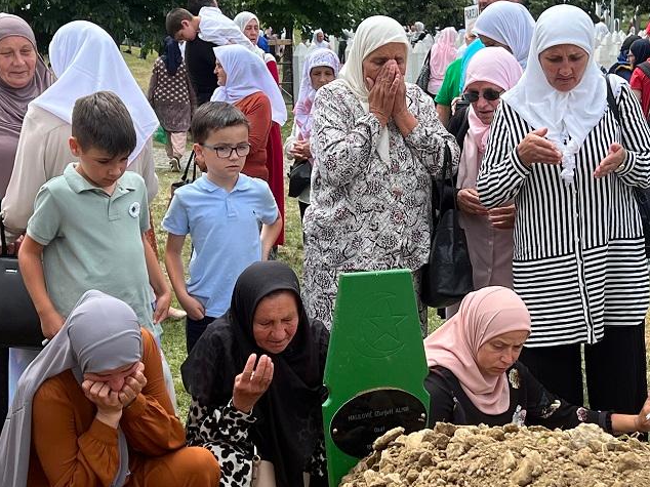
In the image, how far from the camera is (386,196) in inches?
205

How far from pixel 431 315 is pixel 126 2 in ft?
27.6

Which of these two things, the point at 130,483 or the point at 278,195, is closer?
the point at 130,483

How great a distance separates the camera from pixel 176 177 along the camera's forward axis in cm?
1478

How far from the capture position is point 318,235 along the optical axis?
5285 mm

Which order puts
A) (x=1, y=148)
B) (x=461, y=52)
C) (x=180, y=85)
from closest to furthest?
(x=1, y=148)
(x=461, y=52)
(x=180, y=85)

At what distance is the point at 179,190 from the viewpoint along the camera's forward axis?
599 centimetres

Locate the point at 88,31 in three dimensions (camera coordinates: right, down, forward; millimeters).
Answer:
(-1037, -932, 5579)

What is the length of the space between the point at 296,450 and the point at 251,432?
0.59 ft

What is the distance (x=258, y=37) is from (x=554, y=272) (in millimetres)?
12466

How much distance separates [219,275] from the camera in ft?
19.2

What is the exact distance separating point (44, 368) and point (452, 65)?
11.8 feet

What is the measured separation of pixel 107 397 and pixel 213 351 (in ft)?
1.75

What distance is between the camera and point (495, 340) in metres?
4.38

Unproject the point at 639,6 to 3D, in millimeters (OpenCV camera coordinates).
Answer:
(11422, -8612, 45033)

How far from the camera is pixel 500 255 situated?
216 inches

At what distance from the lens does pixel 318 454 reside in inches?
184

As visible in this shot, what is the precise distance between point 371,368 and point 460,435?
584 millimetres

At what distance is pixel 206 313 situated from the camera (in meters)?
5.89

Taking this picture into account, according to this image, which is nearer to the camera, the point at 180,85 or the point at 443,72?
the point at 443,72

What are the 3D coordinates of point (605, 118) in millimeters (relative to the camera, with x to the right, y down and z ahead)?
(1092, -488, 4814)

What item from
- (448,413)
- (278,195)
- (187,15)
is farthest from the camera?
(187,15)

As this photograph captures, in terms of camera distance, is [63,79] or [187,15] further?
[187,15]
